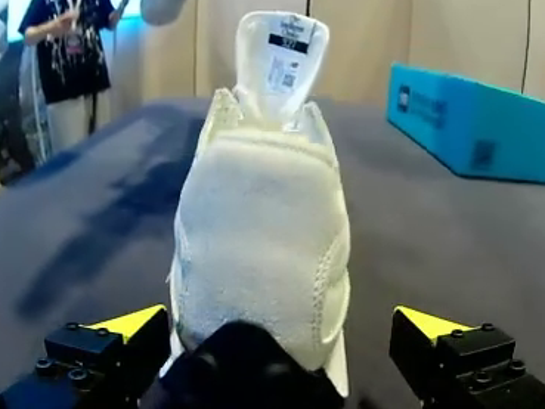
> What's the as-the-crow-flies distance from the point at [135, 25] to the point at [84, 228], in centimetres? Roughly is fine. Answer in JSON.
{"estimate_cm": 196}
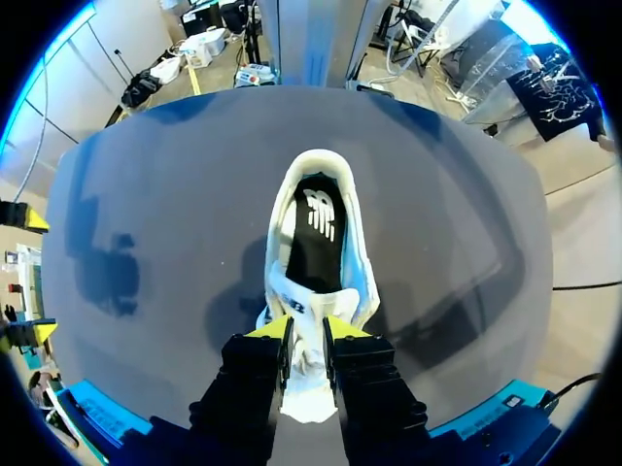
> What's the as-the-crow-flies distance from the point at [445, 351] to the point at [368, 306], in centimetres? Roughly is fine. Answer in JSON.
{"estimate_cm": 25}
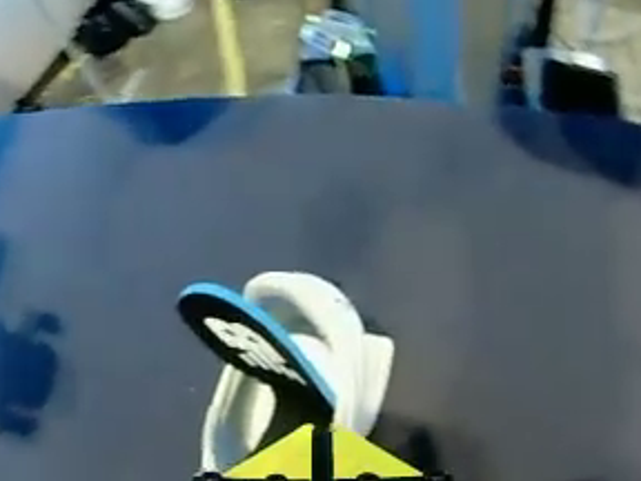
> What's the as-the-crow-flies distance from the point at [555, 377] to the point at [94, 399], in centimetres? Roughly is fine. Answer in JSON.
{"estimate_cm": 37}
